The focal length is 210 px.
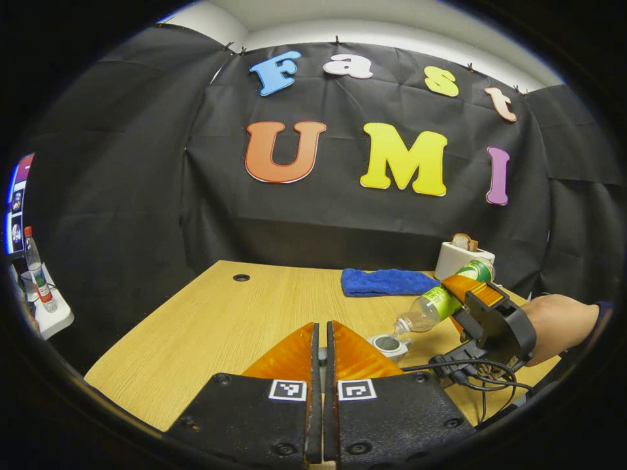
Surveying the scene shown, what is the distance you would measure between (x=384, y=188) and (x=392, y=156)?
145 mm

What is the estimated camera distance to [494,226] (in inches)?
25.68

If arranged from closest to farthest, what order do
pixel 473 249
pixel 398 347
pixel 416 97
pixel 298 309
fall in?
pixel 398 347 < pixel 298 309 < pixel 473 249 < pixel 416 97

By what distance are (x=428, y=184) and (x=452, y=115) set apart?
0.422m

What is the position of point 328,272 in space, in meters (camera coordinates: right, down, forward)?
(0.051, 0.149, 0.718)

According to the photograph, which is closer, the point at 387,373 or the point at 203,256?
the point at 387,373

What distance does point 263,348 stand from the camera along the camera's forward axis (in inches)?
12.00

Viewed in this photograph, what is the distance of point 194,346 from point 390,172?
79.2 centimetres

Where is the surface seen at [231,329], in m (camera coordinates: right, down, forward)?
(-0.162, 0.207, 0.347)

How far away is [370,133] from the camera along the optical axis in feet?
2.195

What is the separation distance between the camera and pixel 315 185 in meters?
0.713

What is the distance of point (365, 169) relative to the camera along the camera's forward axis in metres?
0.692

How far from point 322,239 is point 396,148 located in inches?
18.60

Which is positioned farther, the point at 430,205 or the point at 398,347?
the point at 430,205

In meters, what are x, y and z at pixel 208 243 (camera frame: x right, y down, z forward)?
(-0.419, 0.038, 0.760)

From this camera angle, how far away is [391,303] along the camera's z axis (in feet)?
1.636

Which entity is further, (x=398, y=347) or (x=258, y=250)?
(x=258, y=250)

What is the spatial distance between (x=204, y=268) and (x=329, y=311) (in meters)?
0.583

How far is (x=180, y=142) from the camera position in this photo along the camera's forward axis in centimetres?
62.7

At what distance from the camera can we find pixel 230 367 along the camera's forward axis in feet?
0.788

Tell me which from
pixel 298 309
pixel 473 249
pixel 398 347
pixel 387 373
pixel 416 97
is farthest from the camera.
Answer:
pixel 416 97

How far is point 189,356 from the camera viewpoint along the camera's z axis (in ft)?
0.784

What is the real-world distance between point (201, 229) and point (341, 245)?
552 mm
